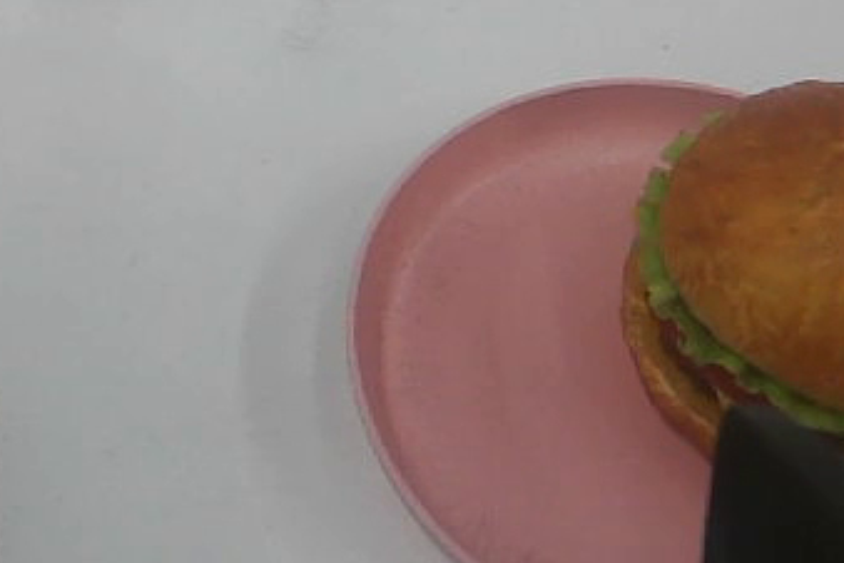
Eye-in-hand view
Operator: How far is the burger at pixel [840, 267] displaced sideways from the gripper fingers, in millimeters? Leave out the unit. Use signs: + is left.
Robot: -123
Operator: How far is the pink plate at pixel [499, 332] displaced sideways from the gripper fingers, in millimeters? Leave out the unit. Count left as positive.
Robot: -50
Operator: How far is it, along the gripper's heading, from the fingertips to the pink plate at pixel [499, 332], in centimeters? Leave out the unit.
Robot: 25.8
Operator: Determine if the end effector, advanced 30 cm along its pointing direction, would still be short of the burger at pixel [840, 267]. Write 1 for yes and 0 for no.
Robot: 0
